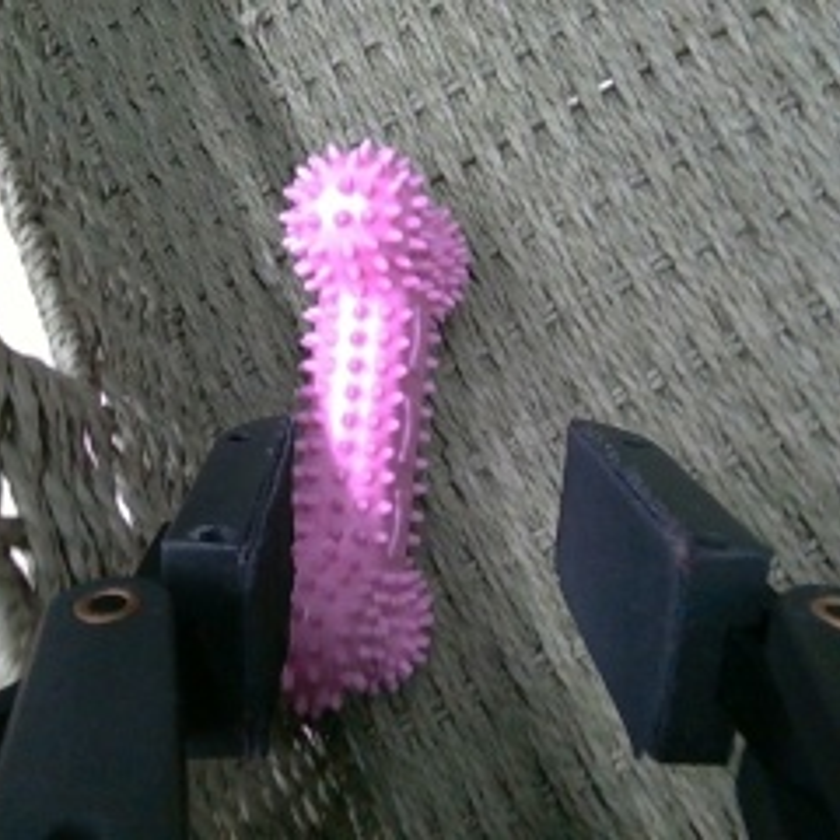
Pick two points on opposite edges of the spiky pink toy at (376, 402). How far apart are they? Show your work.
Actual span ~ 11.4 cm
Edges: (376, 148), (376, 687)
Span in the image = 687 - 148 = 539 px
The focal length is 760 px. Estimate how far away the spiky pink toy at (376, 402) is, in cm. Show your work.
Distance = focal length * actual span / span in the image = 760 * 11.4 / 539 = 16.1 cm
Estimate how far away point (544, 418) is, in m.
0.196
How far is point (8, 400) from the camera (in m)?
0.116
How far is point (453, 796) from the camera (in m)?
0.187
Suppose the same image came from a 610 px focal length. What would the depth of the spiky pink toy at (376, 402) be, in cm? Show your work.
Distance = focal length * actual span / span in the image = 610 * 11.4 / 539 = 12.9 cm
